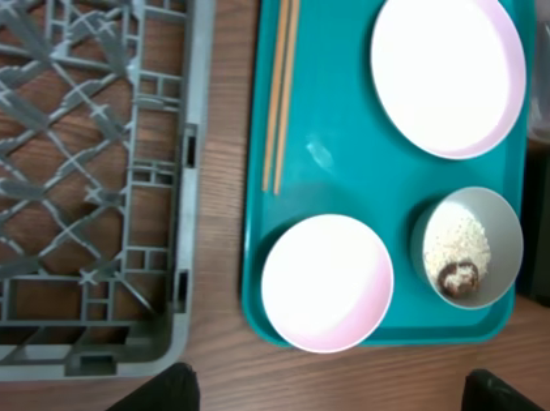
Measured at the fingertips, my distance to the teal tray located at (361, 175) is 34.2cm.
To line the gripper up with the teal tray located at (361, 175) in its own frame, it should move 2.9cm right and 6.0cm down.
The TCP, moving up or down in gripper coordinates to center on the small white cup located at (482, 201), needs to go 8.9cm down.
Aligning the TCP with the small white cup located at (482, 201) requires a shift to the right.
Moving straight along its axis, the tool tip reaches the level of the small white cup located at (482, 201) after 33.8cm.
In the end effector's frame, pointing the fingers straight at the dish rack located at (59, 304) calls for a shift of 21.3cm left and 12.2cm down.
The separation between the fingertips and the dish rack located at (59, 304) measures 31.7cm.
